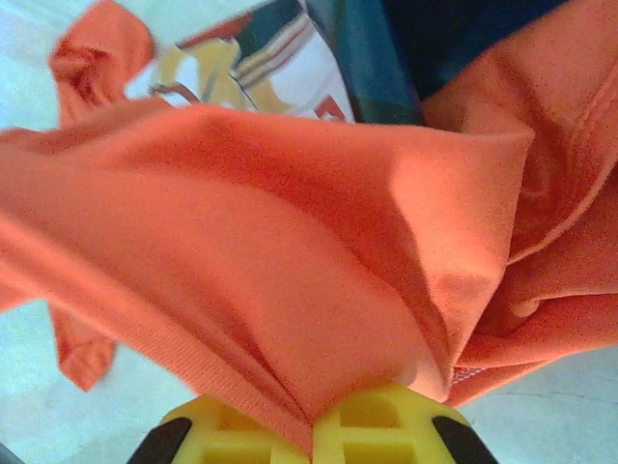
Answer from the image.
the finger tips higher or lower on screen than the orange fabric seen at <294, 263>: Lower.
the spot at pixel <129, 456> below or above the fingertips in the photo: Below.
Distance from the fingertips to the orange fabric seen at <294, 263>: 1 inch.
